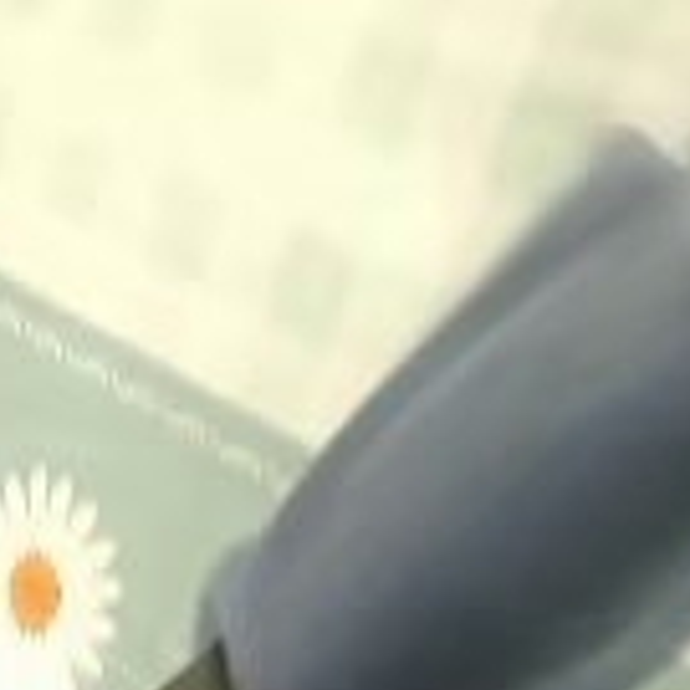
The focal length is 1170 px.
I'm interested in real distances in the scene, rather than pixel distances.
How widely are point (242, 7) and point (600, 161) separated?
0.599 feet

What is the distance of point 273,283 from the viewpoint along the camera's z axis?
1.661 feet

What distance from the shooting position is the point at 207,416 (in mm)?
526

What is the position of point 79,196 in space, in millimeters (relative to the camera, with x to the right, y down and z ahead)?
(-131, -73, 576)

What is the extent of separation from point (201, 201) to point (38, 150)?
116 mm

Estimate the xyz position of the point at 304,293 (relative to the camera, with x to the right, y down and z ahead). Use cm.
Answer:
(-1.7, -2.1, 49.6)

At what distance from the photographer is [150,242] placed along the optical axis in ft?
1.800

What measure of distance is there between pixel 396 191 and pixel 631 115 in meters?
0.096

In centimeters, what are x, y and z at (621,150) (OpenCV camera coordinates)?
(9.5, -6.7, 41.9)

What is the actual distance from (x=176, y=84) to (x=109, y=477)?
18.8 centimetres

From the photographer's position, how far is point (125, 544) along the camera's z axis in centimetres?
55.0

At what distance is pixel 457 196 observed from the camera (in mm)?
456

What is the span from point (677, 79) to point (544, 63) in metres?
0.049

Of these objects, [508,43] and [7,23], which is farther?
[7,23]

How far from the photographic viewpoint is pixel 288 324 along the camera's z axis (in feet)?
1.643

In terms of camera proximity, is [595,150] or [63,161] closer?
[595,150]

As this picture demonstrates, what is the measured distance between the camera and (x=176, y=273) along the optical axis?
1.769 ft

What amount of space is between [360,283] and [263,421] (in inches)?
3.01

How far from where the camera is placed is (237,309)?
517 mm

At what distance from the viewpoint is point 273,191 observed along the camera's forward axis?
0.507 meters
